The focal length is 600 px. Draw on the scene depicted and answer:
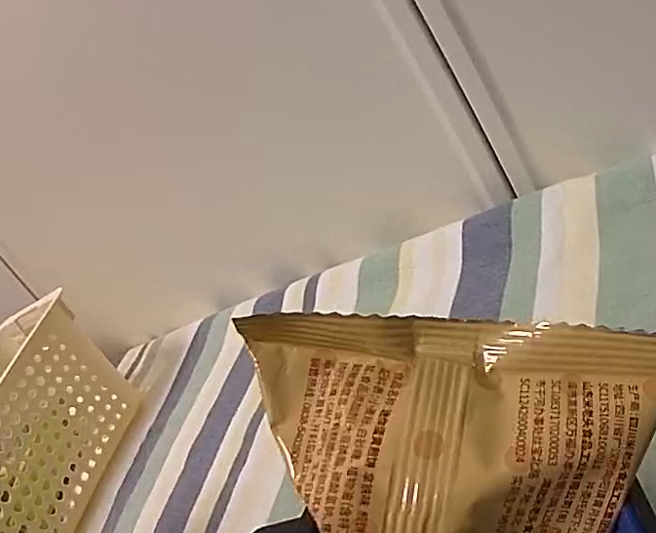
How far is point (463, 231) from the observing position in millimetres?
337

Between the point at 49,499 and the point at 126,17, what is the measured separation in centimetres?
30.3

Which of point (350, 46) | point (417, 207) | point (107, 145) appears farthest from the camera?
point (107, 145)

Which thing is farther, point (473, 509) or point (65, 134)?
point (65, 134)

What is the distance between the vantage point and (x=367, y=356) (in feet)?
0.344

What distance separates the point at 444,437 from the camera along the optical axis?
94mm

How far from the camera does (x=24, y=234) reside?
480mm

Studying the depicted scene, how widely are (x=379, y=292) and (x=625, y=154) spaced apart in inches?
6.34

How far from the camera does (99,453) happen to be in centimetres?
39.1

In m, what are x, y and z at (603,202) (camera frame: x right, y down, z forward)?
(0.139, -0.035, 0.283)

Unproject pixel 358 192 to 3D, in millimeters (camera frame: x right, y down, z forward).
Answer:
(18, -45, 364)

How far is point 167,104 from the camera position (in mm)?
362

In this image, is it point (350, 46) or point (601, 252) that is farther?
point (350, 46)

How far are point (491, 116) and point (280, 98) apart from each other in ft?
0.395

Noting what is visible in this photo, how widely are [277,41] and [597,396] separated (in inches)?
10.96

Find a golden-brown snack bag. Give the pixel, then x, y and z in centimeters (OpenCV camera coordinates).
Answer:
(471, 486), at (2.2, 3.5, 8.8)

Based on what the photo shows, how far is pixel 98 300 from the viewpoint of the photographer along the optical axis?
1.651 ft

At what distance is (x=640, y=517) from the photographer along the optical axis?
0.271 ft
